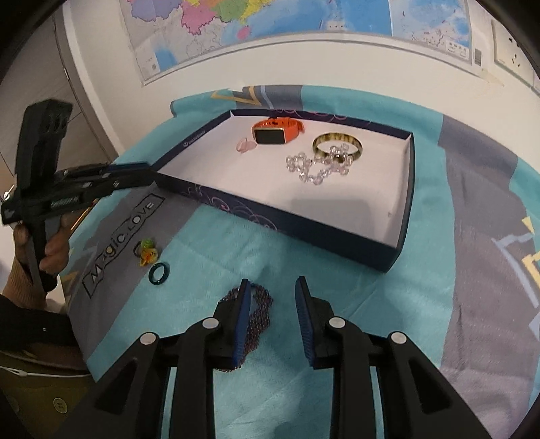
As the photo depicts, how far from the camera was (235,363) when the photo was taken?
64 mm

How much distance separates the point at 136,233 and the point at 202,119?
1.085ft

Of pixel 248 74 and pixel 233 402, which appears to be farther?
pixel 248 74

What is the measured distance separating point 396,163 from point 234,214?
0.196 m

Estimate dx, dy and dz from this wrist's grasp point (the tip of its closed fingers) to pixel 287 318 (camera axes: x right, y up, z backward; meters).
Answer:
(0.010, -0.020, -0.001)

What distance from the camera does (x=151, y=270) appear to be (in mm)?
173

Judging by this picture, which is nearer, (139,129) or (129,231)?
(129,231)

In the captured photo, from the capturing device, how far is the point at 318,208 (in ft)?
0.595

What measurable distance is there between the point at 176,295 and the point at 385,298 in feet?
0.529

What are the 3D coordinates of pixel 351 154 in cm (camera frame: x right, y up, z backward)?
(9.0, 8.9, -20.7)

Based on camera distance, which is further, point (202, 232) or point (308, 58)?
point (308, 58)

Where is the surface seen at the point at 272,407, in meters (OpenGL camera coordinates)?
(0.001, -0.107, -0.094)

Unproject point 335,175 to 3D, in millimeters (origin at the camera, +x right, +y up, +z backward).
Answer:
(67, 61, -204)

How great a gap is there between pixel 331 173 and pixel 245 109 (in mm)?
205

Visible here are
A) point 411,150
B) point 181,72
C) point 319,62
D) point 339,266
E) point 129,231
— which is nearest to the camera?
point 339,266

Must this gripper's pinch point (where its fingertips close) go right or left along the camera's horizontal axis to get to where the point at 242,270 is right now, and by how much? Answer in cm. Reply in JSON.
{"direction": "left", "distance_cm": 2.3}

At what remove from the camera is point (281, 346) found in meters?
0.119

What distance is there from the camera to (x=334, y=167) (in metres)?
0.206

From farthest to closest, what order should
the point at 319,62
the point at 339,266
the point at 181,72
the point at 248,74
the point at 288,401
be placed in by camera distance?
the point at 181,72 → the point at 248,74 → the point at 319,62 → the point at 339,266 → the point at 288,401

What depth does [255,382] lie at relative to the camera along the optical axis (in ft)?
0.348

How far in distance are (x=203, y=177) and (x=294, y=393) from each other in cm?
24.4

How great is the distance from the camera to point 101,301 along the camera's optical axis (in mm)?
159

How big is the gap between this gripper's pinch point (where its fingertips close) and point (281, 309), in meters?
0.017

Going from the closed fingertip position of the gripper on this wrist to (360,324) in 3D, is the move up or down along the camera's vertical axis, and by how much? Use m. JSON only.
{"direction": "down", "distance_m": 0.023}

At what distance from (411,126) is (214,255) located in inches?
13.46

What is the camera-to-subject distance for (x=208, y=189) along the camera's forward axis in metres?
0.181

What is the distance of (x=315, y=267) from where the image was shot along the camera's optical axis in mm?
149
